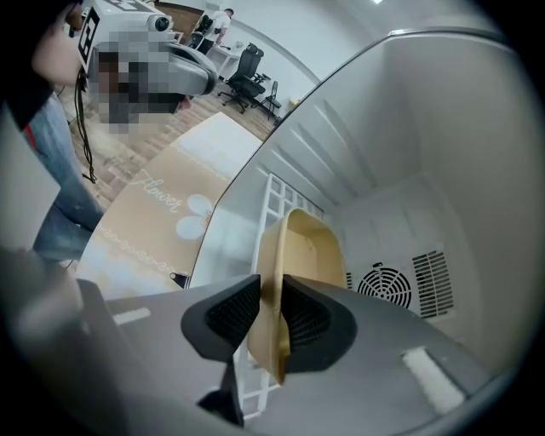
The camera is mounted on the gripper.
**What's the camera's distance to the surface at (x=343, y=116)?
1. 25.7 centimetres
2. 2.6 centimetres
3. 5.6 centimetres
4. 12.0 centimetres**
4

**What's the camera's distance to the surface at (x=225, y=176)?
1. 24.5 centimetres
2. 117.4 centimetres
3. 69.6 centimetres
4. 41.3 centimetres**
4

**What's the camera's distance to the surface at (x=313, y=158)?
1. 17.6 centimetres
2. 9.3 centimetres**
1

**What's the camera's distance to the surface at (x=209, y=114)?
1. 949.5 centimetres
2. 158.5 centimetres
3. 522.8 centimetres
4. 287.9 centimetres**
2

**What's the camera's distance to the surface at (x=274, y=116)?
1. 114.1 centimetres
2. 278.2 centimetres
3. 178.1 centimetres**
2

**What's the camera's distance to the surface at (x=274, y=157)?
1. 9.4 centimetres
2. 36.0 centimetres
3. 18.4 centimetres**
3

